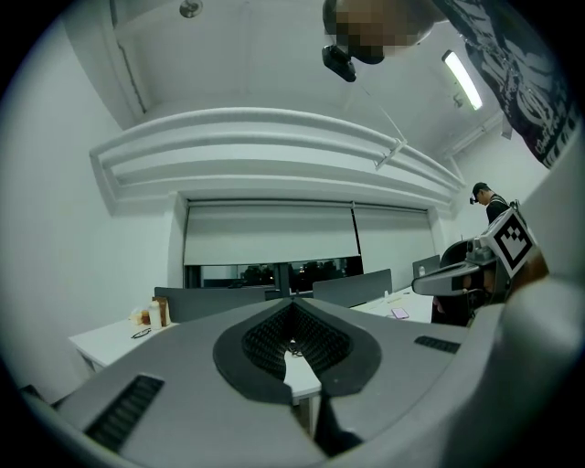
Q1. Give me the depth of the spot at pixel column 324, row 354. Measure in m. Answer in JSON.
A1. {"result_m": 0.068}

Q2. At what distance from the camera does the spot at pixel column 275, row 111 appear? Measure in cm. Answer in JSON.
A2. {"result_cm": 69.0}

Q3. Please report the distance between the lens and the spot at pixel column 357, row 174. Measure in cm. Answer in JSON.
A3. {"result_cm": 132.2}

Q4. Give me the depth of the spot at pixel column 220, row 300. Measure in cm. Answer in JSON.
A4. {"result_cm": 79.2}

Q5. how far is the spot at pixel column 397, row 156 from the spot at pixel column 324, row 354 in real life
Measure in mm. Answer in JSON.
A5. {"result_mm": 1891}

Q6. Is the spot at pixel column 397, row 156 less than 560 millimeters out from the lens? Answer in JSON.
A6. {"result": false}

